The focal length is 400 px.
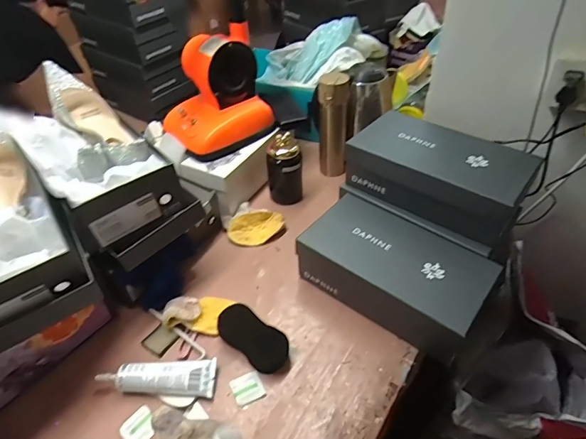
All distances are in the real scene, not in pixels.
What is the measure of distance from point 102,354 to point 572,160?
35.66 inches

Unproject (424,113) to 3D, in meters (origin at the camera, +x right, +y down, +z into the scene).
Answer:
(0.312, -0.251, 0.942)

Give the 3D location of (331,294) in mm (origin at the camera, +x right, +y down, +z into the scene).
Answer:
(69, 134, 711)

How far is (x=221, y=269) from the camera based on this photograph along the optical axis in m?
0.78

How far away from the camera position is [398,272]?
62.6cm

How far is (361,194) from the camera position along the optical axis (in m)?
0.76

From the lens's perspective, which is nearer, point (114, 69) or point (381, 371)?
point (381, 371)

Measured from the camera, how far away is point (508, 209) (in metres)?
0.62

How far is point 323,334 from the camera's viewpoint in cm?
66.6

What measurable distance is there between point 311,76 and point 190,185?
1.430 feet

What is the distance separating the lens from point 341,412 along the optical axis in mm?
563

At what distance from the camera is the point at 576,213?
0.84 m

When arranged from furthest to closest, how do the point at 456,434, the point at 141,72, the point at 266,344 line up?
the point at 141,72, the point at 456,434, the point at 266,344

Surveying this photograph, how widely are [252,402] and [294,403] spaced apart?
0.06 m

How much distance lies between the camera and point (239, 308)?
656 mm

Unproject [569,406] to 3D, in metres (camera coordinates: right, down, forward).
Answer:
(0.525, 0.356, 0.757)

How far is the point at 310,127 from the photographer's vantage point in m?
1.02

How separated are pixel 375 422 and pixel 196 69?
0.72 meters

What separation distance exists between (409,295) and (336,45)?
0.69 m

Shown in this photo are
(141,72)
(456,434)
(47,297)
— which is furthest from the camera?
(141,72)

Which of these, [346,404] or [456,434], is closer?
[346,404]

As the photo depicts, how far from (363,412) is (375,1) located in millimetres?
1059
